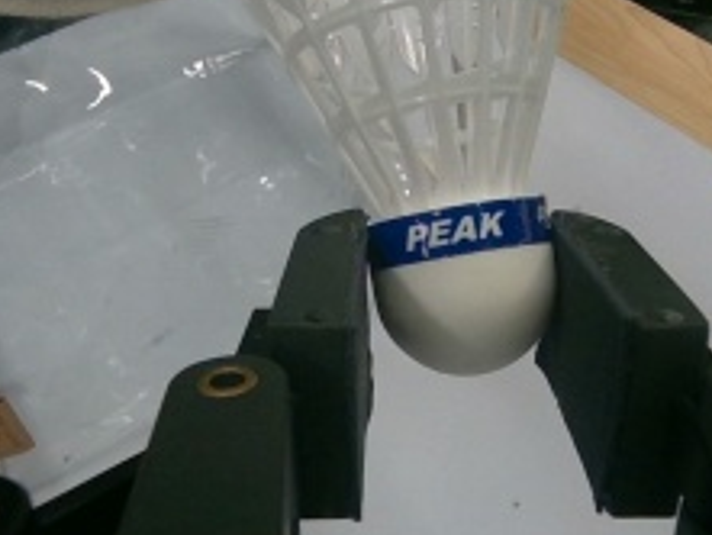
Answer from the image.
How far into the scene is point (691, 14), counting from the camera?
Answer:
About 1527 mm
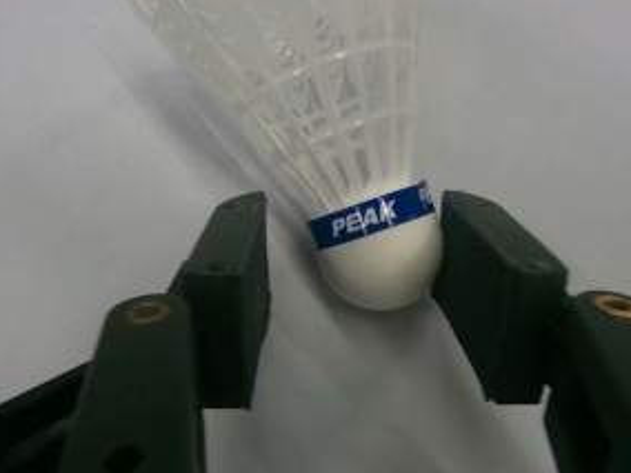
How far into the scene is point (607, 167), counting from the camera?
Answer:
About 122 mm
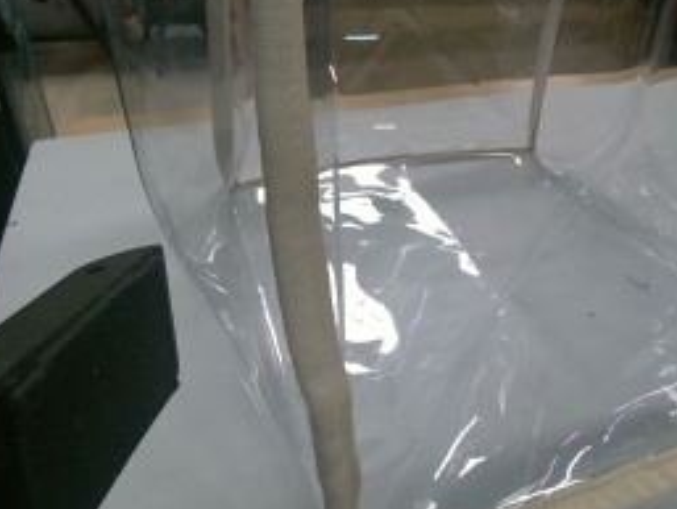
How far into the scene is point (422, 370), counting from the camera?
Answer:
About 213 mm
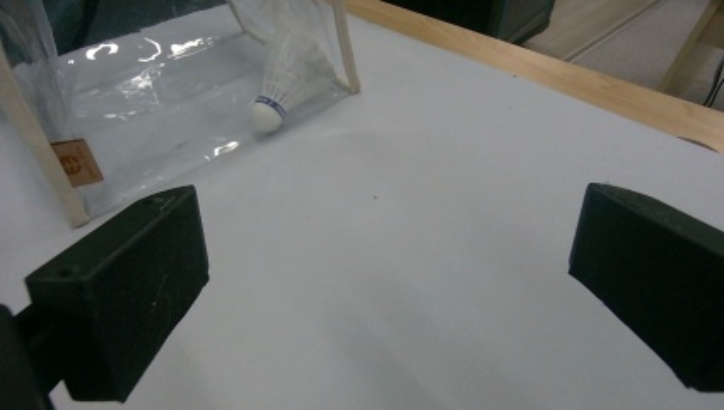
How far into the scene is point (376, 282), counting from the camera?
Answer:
About 212 mm
